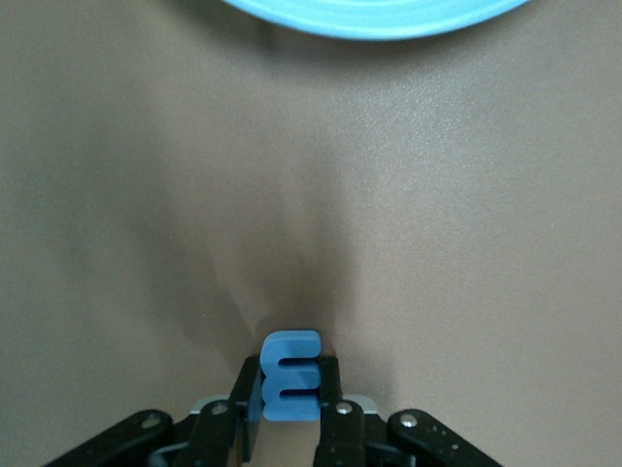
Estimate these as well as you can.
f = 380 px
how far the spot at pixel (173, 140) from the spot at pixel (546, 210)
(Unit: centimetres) 14.5 centimetres
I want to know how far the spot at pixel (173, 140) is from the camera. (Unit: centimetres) 14.0 centimetres
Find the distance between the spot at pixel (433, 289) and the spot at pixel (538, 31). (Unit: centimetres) 10.1 centimetres
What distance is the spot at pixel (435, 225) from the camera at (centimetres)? 14.6 centimetres
